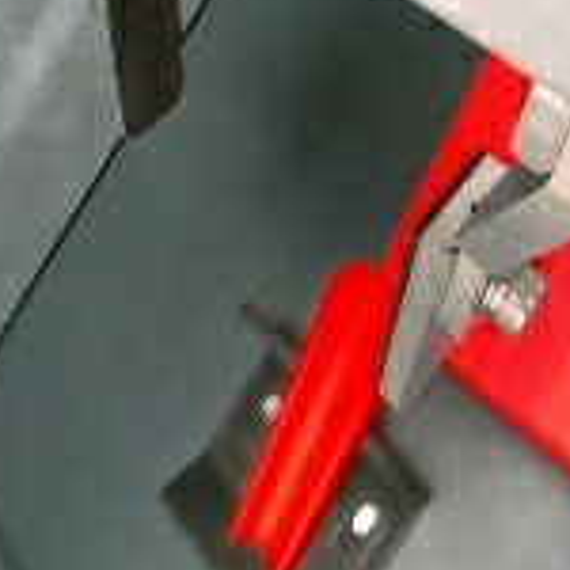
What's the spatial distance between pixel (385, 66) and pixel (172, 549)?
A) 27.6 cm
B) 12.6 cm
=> A
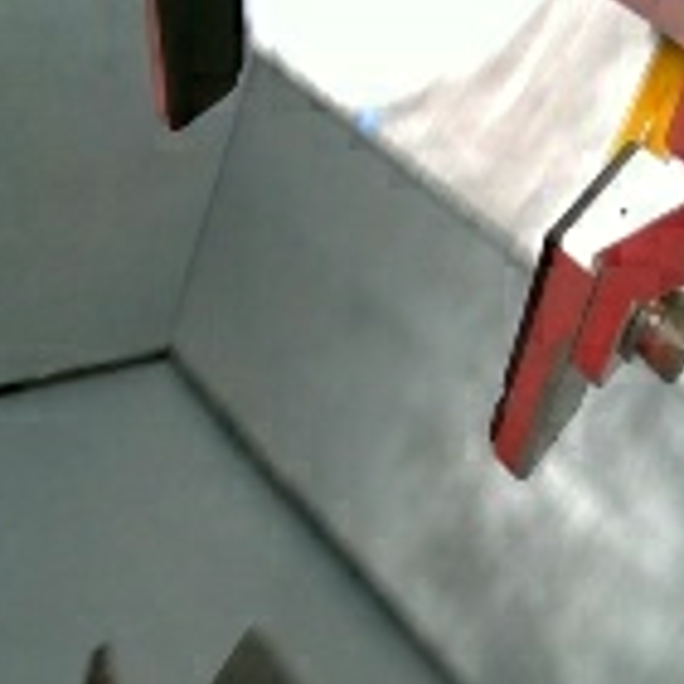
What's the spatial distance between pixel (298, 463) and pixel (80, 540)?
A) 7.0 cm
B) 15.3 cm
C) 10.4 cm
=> B
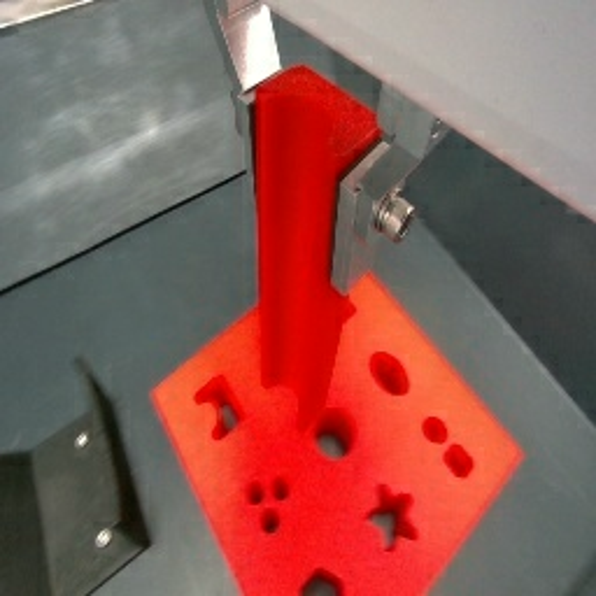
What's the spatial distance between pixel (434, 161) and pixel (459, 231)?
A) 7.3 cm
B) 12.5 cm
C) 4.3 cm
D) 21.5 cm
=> A
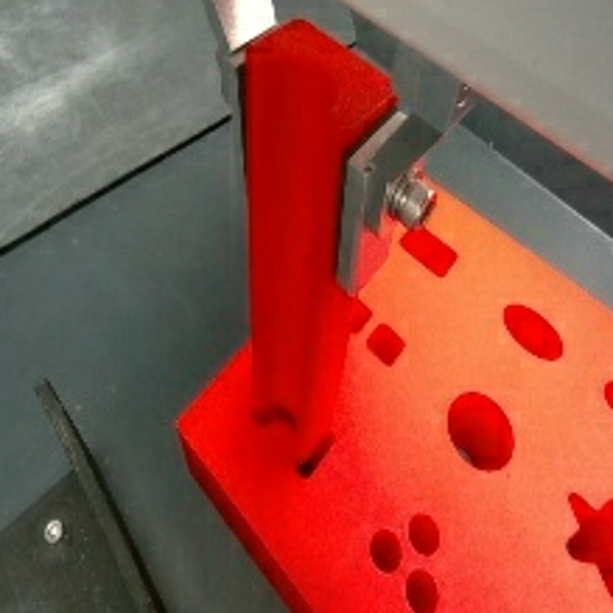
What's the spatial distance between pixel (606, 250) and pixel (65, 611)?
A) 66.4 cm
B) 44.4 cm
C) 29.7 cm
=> B
